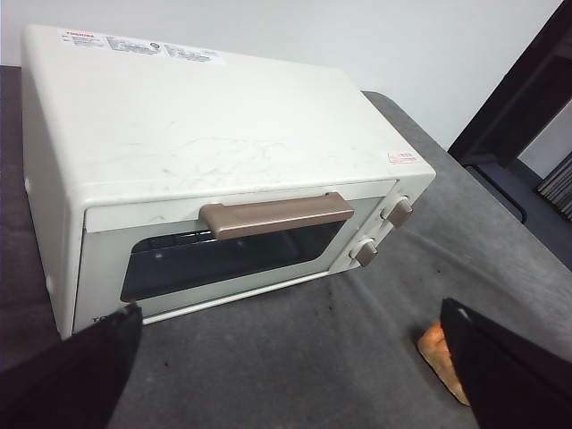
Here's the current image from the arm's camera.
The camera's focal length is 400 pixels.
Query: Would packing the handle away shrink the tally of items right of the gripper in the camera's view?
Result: No
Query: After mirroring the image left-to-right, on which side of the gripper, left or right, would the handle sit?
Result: Right
